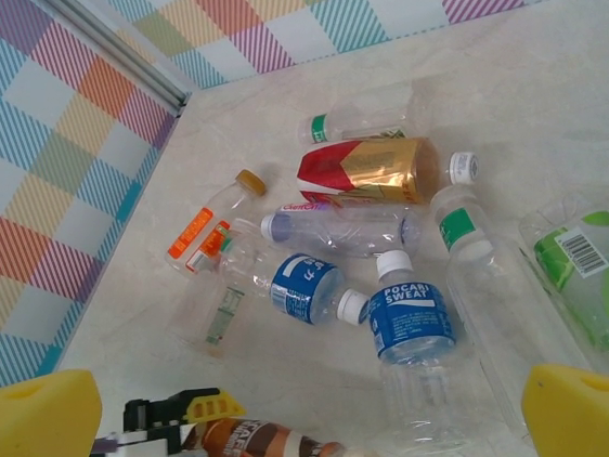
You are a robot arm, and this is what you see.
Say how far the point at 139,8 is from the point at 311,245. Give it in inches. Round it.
22 in
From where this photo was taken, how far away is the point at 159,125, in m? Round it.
0.92 m
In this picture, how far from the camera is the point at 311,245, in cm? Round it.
45 cm
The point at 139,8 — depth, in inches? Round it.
28 in
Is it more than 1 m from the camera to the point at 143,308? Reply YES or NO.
NO
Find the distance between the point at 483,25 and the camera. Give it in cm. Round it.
50 cm
